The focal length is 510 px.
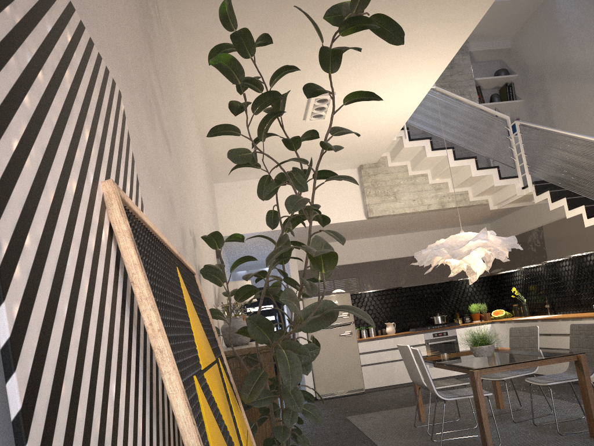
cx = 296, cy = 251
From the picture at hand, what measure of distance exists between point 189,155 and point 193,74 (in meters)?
1.06

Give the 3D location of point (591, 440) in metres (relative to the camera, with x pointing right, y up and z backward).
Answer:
(2.44, -1.57, -4.25)

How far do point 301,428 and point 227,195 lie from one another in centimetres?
352

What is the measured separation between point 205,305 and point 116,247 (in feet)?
4.74

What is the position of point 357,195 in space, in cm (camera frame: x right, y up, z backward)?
(93, 86, -794)

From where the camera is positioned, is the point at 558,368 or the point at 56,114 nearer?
the point at 56,114

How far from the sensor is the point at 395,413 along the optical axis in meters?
6.52

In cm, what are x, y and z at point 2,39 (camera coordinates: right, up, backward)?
(-37, 27, -65)

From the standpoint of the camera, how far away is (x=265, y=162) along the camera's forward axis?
7144mm

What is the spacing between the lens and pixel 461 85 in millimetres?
8177

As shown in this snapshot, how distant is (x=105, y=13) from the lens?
149 centimetres

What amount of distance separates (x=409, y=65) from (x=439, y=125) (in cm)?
237

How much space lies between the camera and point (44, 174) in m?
0.69

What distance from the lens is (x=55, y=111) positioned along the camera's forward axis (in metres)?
0.81

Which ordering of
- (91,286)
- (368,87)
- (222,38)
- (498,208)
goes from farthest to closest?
(498,208) → (368,87) → (222,38) → (91,286)

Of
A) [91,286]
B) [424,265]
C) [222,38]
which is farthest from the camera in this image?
[424,265]

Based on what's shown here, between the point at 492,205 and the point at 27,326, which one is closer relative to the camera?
the point at 27,326

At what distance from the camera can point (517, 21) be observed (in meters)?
8.04

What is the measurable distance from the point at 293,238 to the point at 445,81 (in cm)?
352

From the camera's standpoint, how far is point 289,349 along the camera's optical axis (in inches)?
89.1

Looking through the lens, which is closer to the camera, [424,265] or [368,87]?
[368,87]

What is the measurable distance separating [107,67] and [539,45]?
8065mm

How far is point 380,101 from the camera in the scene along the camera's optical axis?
5627mm
